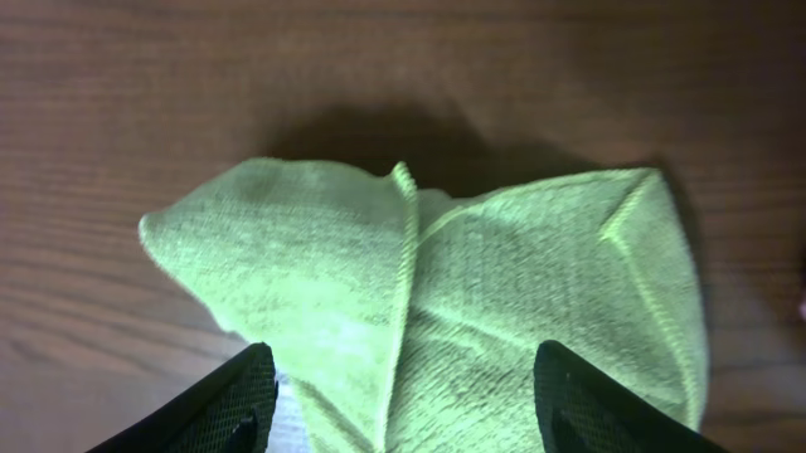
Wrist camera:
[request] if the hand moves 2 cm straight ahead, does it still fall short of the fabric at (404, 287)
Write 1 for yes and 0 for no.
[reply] 1
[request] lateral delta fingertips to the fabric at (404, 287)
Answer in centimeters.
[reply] 0.2 to the right
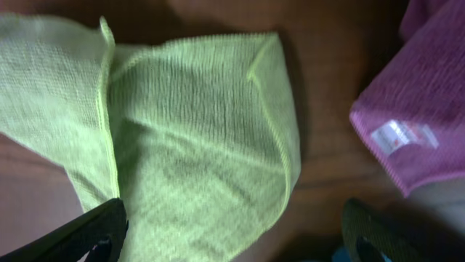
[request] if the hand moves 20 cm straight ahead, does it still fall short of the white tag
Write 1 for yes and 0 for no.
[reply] 0
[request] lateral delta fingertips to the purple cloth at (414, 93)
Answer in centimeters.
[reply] 9.5 to the right
